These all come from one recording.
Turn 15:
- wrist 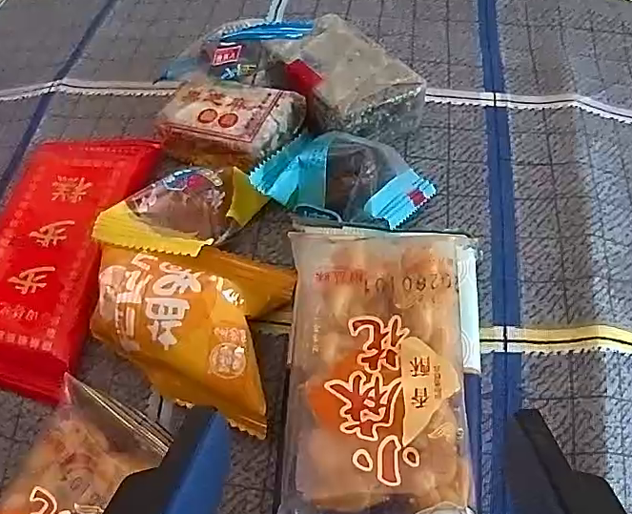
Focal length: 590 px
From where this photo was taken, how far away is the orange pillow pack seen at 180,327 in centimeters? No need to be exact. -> ~15 cm.
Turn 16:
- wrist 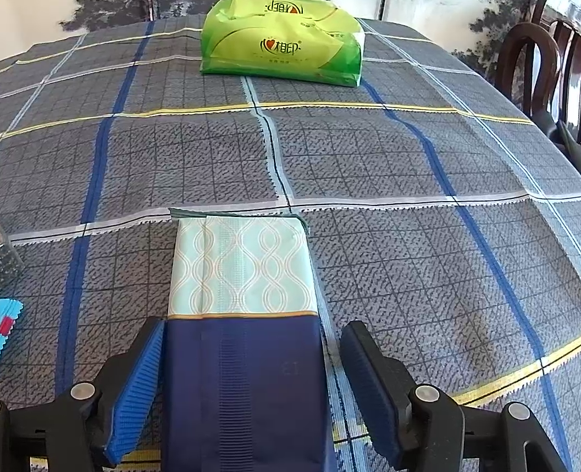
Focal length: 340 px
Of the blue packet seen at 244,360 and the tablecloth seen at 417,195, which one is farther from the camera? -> The tablecloth.
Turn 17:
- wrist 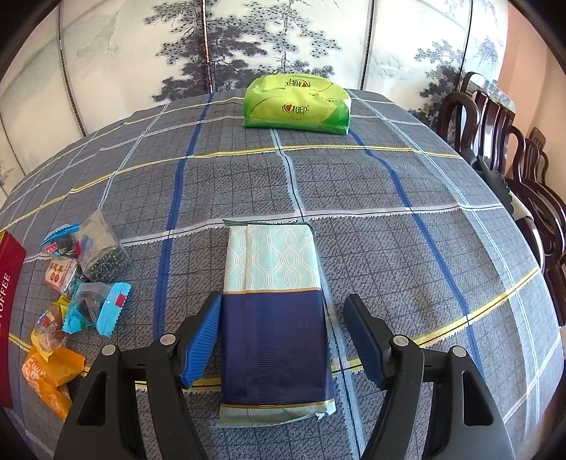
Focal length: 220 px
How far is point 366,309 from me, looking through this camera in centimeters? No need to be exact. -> ~9 cm.
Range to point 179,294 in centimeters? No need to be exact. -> ~12 cm.
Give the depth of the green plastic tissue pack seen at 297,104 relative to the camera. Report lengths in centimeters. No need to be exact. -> ~22 cm.
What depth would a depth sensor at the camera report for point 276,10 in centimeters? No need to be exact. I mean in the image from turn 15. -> ~28 cm.
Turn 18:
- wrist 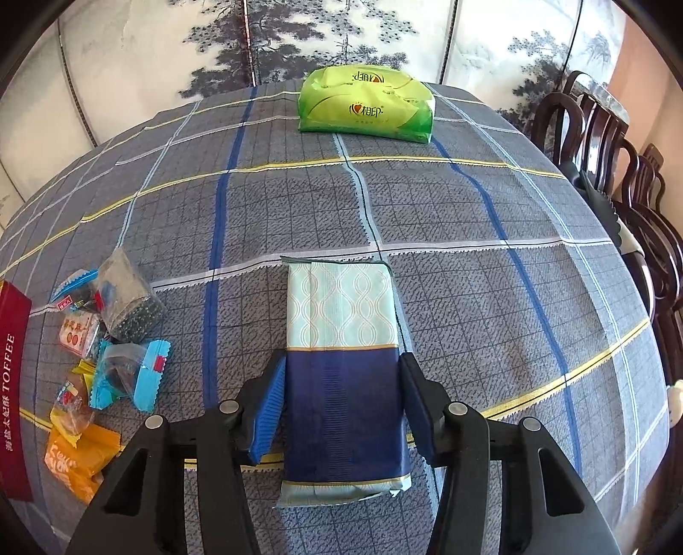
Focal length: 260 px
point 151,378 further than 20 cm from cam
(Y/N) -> N.
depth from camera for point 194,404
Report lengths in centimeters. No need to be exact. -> ~11 cm.
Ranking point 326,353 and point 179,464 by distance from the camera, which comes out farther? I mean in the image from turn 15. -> Point 326,353.
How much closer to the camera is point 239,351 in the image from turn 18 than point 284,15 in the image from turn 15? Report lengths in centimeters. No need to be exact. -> 15 cm.
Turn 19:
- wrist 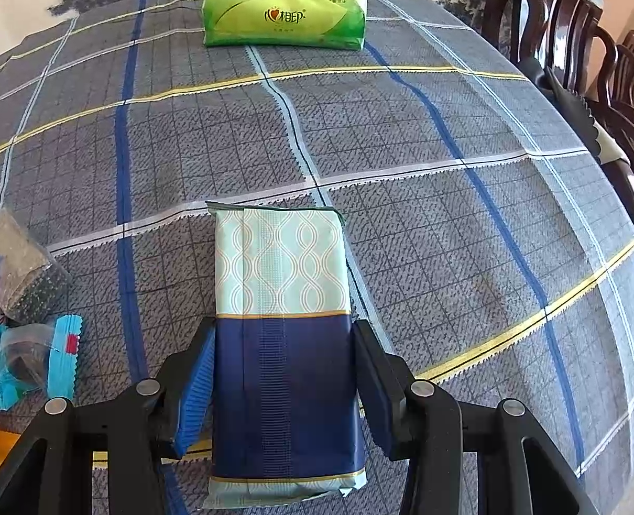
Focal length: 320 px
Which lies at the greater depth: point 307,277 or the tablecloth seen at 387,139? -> The tablecloth seen at 387,139.
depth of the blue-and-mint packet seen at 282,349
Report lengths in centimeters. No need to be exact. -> ~11 cm.
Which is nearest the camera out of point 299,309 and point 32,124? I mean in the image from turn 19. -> Point 299,309.
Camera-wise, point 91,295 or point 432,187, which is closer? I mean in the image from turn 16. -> Point 91,295.
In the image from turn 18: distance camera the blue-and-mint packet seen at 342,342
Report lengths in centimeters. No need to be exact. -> ~11 cm.
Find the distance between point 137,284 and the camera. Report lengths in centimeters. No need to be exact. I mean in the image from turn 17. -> ~13 cm.
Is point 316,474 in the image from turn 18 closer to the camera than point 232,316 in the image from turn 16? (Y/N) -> Y.
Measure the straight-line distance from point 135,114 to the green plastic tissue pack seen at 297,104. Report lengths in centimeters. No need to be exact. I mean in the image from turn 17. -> ~39 cm.
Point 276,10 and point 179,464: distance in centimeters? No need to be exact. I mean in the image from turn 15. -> ~24 cm.
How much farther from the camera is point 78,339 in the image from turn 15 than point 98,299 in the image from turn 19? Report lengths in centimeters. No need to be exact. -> 6 cm.
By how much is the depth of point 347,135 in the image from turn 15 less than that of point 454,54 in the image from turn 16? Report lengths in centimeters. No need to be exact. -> 55 cm.
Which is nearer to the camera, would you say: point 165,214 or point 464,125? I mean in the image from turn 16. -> Point 165,214.
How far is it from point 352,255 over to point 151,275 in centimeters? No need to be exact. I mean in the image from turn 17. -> ~14 cm.
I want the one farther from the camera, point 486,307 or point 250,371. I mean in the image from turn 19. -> Point 486,307.
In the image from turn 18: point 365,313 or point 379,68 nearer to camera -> Point 365,313.
